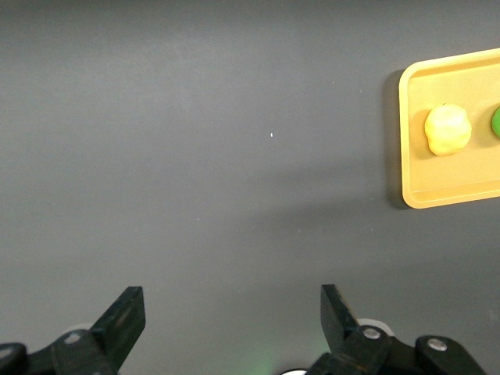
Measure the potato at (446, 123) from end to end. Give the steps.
Physical span ≈ 8.5 cm
Opposite edges: (441, 105), (454, 152)
Span in pixels = sqrt((454 - 441)^2 + (152 - 105)^2) = 49 px
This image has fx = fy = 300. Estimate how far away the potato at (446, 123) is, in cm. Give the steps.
Depth = focal length * physical span / span in pixels = 300 * 8.5 / 49 = 52.0 cm
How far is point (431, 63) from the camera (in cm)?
50.6
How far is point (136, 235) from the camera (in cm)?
60.8
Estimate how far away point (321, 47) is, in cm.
52.2
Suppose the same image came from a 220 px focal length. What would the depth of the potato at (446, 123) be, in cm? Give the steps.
Depth = focal length * physical span / span in pixels = 220 * 8.5 / 49 = 38.2 cm
